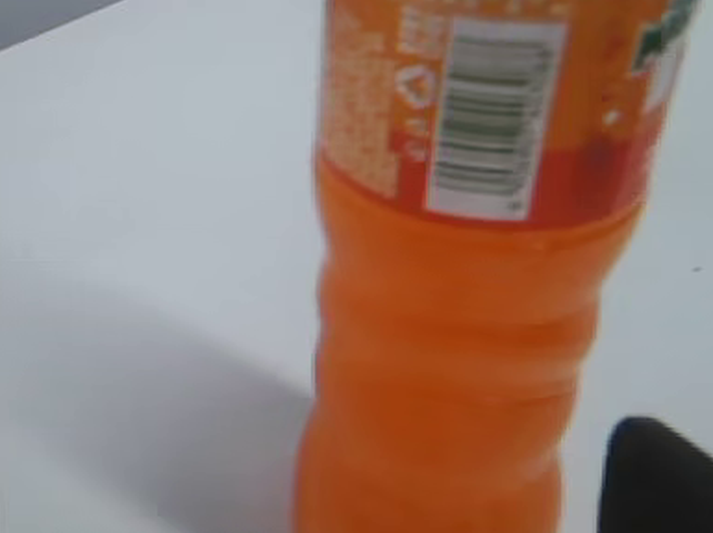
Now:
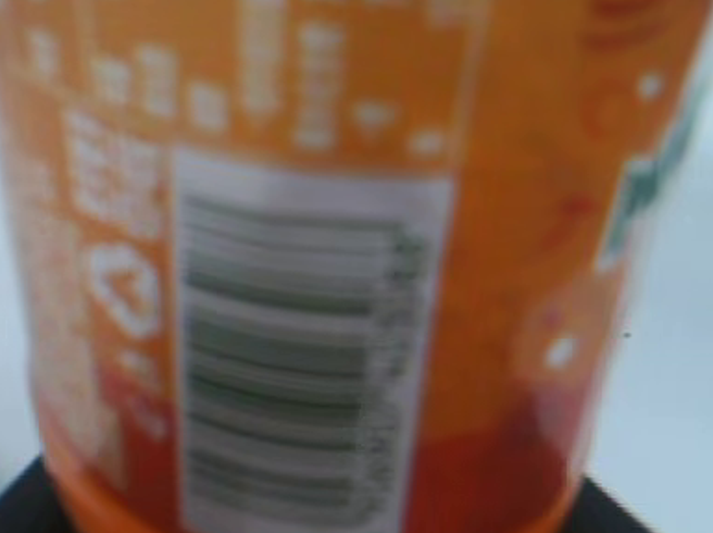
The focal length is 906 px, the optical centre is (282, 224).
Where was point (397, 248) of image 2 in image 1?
[541, 54]
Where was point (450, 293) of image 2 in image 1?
[558, 80]
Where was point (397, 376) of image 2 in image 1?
[536, 116]
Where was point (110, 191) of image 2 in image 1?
[416, 39]
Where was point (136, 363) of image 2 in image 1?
[415, 122]
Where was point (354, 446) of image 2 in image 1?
[513, 151]
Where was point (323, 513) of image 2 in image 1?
[497, 189]
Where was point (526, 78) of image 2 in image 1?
out of view
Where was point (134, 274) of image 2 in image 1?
[423, 77]
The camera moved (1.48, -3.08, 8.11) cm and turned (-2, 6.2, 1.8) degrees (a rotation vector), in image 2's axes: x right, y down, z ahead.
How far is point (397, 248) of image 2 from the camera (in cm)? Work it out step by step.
In image 1: (541, 54)
Lens distortion: small
Corrected for the turn = (541, 54) rotated by (2, -6.2, -1.8) degrees = (433, 19)
Parallax in y = 19 - 248 = -229 px
Pixels from centre = 19 - 224 = -205 px
Depth = (focal length * move down - pixels from centre * move ahead) / parallax = (906 * (-3.08) - (-205) * 8.11) / (-229) = (-2790.48 - (-1662.55)) / (-229) = -1127.93 / (-229) = 4.9 cm
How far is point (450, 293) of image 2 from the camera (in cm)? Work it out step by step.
In image 1: (558, 80)
Lens distortion: small
Corrected for the turn = (558, 80) rotated by (2, -6.2, -1.8) degrees = (450, 45)
Parallax in y = 45 - 293 = -248 px
Pixels from centre = 45 - 224 = -179 px
Depth = (focal length * move down - pixels from centre * move ahead) / parallax = (906 * (-3.08) - (-179) * 8.11) / (-248) = (-2790.48 - (-1451.69)) / (-248) = -1338.79 / (-248) = 5.4 cm
